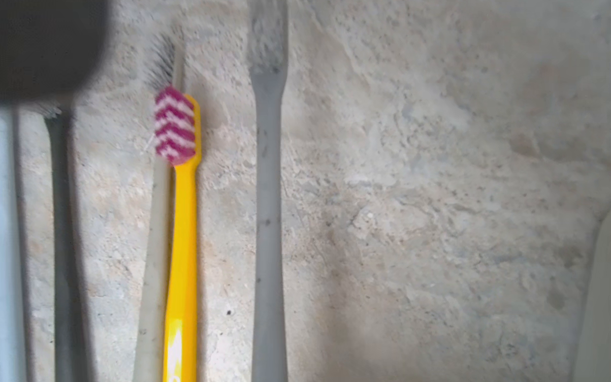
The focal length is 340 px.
How much distance separates the camera from the spot at x=142, y=154?
About 0.140 metres.
Find the distance between the spot at x=359, y=244 and the camera.
About 0.124 metres.
distance the spot at x=153, y=217 and the spot at x=359, y=244
About 0.080 metres.
Is distance camera to the spot at x=203, y=64 smaller than 0.08 metres? (yes/no)
No.
In this image, which is closer: the spot at x=446, y=298 or the spot at x=107, y=178?
The spot at x=446, y=298.
What distance separates the spot at x=153, y=217 from the camera?
About 0.129 metres.
Range to the spot at x=349, y=169?
About 0.129 metres.
